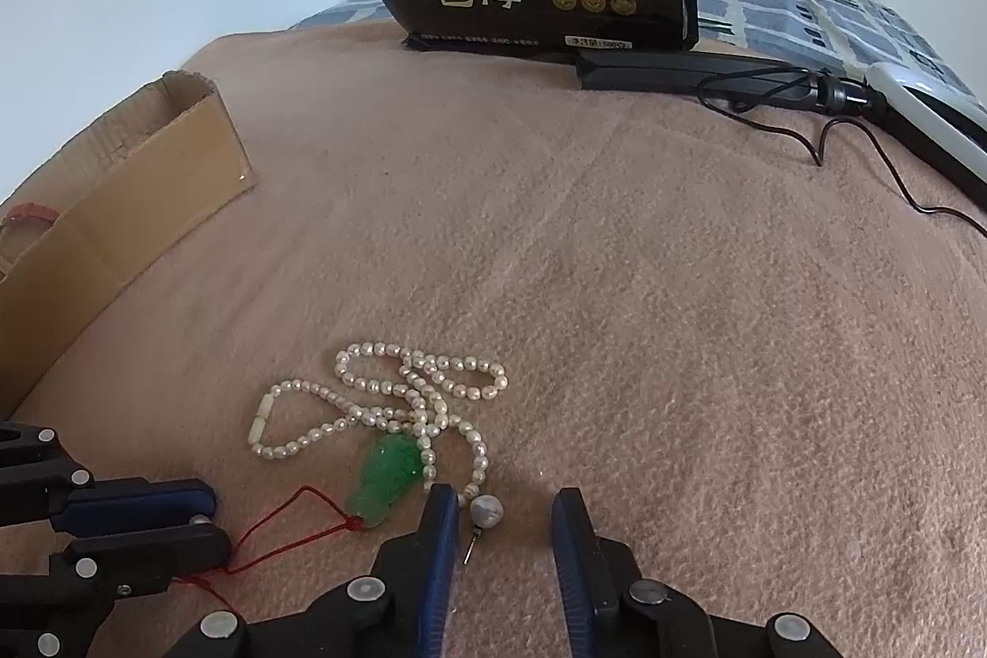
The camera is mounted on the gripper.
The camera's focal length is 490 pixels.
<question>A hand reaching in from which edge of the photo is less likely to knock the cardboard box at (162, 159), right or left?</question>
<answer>right</answer>
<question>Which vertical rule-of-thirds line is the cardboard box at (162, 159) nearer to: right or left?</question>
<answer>left</answer>
